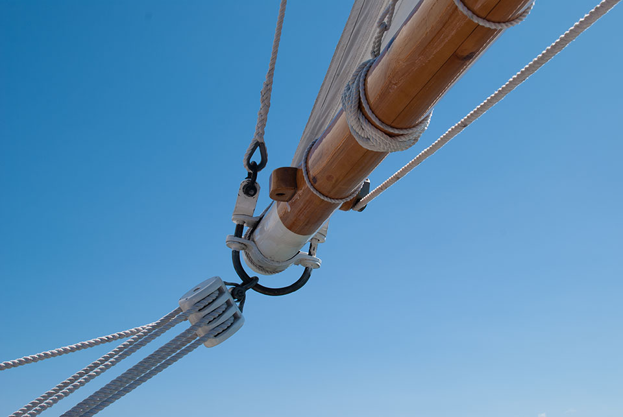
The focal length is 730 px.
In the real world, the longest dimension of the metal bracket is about 0.23 m.
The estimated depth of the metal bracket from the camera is 1.74 m.
